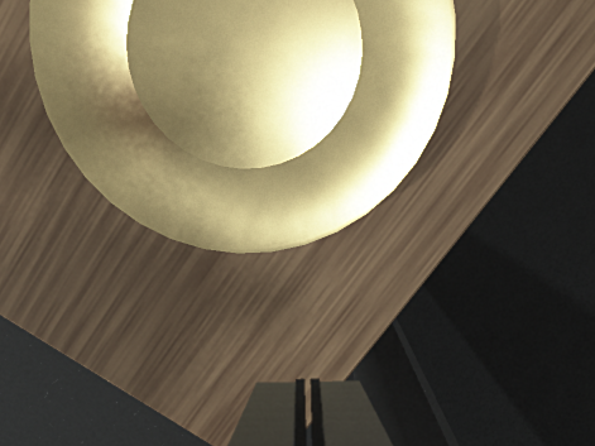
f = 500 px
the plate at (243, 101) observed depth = 316 mm
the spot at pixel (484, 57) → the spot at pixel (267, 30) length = 137 mm
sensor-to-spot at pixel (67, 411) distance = 1309 mm
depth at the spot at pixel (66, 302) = 348 mm
